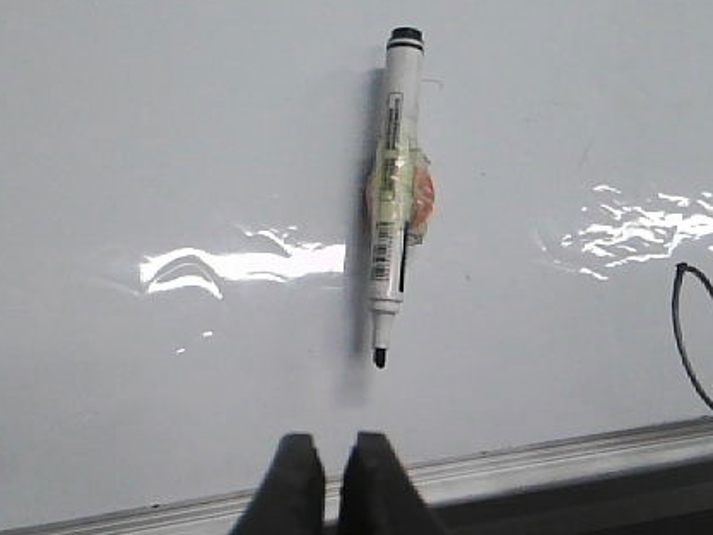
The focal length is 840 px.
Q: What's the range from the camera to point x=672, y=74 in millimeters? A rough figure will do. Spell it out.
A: three hundred ninety-seven millimetres
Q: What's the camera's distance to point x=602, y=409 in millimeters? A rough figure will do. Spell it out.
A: three hundred eighty-one millimetres
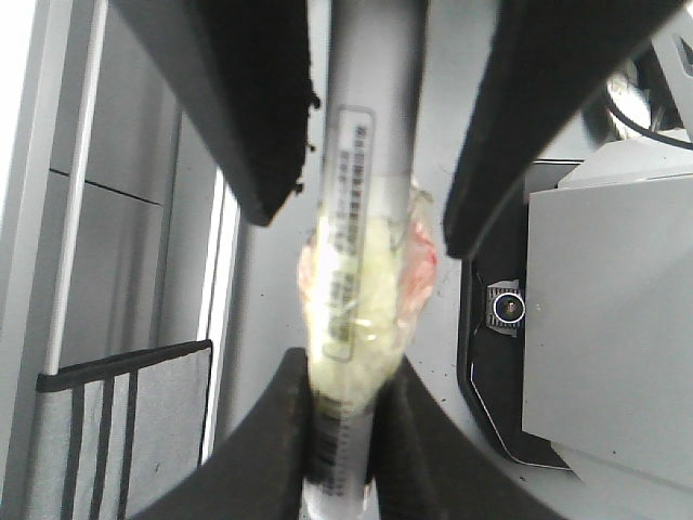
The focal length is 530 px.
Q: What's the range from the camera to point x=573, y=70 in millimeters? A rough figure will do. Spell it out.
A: fifty-five millimetres
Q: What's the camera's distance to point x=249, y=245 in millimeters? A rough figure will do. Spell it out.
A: one thousand seventy-eight millimetres
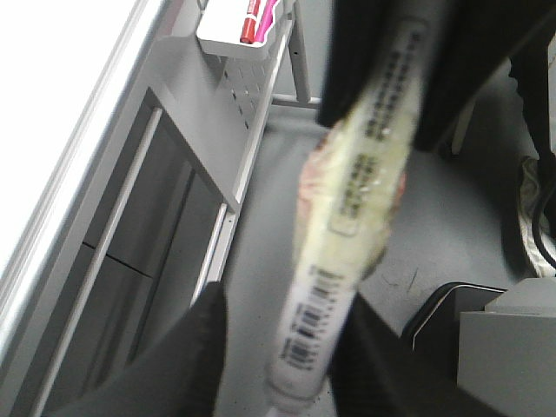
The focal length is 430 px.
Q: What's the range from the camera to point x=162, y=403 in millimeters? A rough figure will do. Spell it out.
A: sixty-two millimetres
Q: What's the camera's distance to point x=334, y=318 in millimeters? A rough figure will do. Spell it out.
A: ninety-five millimetres
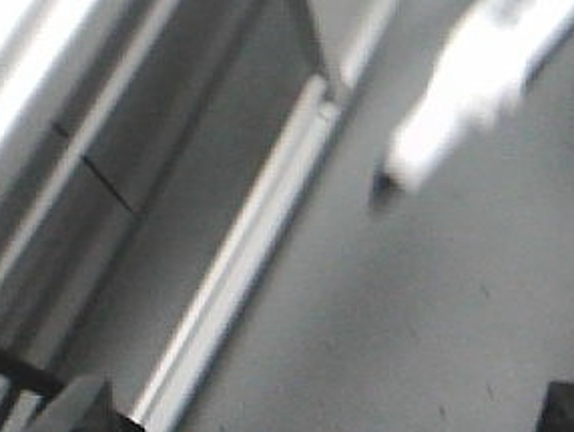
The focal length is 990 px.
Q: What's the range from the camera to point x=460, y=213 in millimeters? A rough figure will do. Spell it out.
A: one thousand one hundred forty-nine millimetres
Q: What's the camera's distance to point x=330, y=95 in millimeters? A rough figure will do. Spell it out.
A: seven hundred seventy-three millimetres
